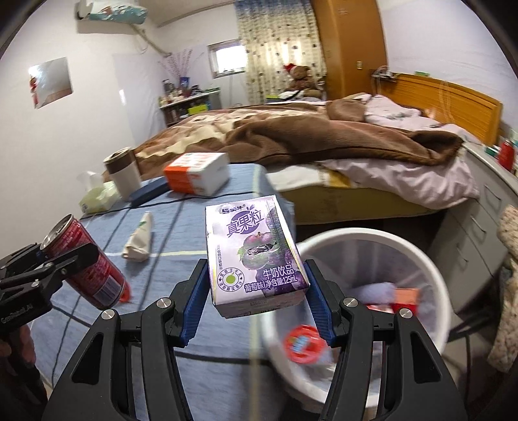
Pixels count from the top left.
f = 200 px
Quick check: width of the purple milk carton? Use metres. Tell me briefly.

Best guess: 0.049 m.

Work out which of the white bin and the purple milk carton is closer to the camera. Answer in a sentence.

The purple milk carton is nearer the lens.

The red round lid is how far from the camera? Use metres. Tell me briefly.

About 0.185 m from the camera.

